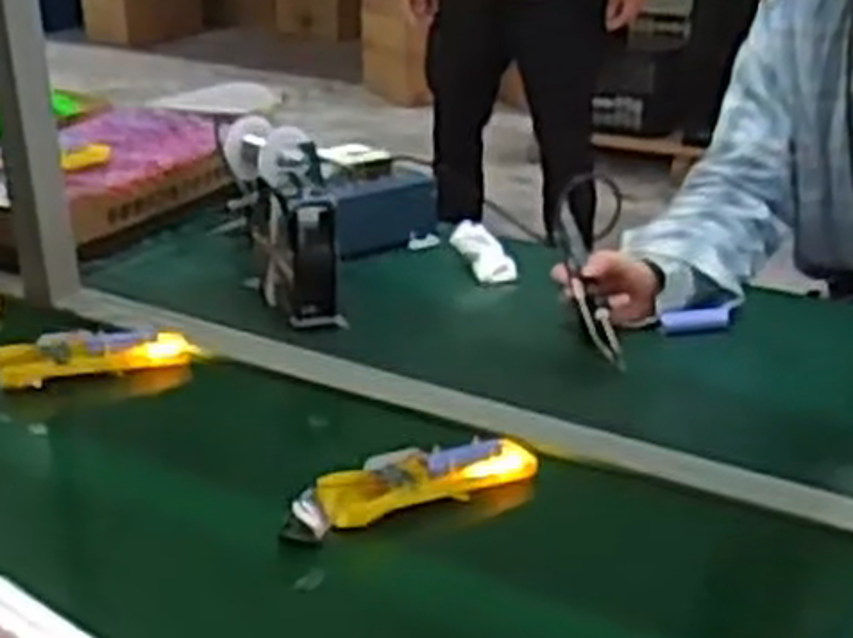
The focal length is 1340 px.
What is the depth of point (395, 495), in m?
0.970
